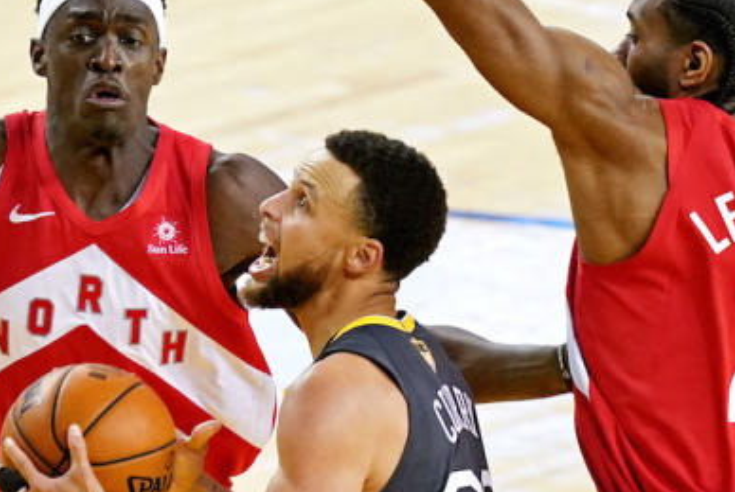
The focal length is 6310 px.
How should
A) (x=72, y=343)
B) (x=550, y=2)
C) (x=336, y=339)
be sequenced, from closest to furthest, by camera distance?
(x=336, y=339) < (x=72, y=343) < (x=550, y=2)

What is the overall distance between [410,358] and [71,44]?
2.61 metres

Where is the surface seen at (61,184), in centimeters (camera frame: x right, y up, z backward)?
(-69, 14, -1426)

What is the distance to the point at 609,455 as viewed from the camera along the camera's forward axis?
40.1ft

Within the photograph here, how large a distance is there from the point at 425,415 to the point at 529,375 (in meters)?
2.17

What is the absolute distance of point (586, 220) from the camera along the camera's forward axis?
12048 millimetres

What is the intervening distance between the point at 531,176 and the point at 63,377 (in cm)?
1340

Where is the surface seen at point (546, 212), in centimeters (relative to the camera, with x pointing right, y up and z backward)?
(70, 13, -2471)

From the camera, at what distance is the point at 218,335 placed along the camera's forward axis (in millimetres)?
14255

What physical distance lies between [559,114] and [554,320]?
10.9 metres

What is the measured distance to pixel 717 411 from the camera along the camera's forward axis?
477 inches

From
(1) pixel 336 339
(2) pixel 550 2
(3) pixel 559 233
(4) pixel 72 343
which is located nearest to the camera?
(1) pixel 336 339

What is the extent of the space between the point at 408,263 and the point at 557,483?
27.1ft

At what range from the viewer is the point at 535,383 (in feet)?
45.3

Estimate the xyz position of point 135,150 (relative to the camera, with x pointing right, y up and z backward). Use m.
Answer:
(-0.53, 0.22, -14.38)

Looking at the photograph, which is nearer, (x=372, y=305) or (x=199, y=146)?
(x=372, y=305)

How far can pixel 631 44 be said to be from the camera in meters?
12.7

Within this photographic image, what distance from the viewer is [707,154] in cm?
1212

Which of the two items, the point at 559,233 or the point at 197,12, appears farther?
the point at 197,12

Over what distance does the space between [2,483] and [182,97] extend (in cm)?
1540

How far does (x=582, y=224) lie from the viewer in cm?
1210

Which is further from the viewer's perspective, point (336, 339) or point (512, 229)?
point (512, 229)

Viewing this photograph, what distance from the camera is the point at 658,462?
39.7 feet
